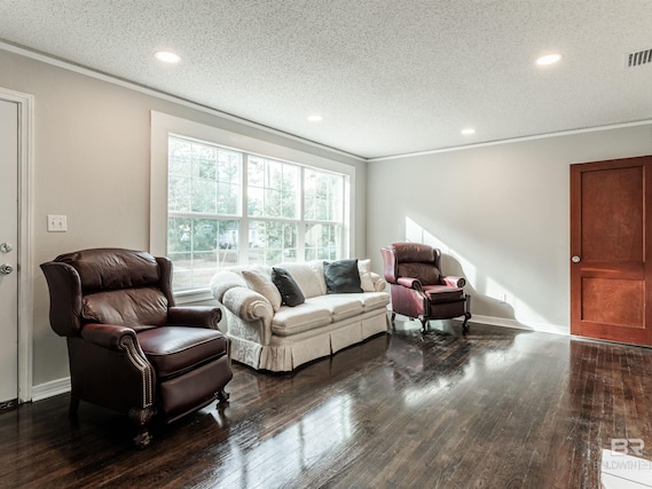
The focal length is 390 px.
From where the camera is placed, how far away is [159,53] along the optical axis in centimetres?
273

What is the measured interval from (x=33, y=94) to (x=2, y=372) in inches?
75.4

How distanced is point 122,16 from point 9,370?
7.91 ft

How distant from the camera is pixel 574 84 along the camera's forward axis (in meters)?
3.25

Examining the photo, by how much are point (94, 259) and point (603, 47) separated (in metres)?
3.70

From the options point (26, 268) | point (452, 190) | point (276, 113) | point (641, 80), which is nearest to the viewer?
point (26, 268)

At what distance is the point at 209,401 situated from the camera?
2.52 meters

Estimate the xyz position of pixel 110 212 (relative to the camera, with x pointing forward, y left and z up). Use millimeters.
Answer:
(3121, 1734, 258)

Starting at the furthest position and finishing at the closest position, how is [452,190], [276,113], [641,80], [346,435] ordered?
[452,190] → [276,113] → [641,80] → [346,435]

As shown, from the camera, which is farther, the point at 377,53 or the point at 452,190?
the point at 452,190

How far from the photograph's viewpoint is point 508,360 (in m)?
3.69

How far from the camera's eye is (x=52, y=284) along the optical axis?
245cm

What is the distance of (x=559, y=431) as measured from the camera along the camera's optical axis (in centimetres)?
234

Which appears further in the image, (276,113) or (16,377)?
(276,113)

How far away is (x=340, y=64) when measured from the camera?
2.91 m

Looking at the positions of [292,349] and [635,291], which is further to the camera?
[635,291]

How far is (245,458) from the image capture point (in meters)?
2.02

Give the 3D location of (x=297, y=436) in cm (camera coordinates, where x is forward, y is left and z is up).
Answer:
(225, 17, -111)

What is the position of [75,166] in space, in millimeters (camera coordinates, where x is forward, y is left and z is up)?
(2916, 1890, 586)

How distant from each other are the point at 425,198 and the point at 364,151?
1.14 m

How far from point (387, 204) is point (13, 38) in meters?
4.76

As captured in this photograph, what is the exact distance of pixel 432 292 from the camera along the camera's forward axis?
15.2 ft

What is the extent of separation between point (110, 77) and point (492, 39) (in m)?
2.85
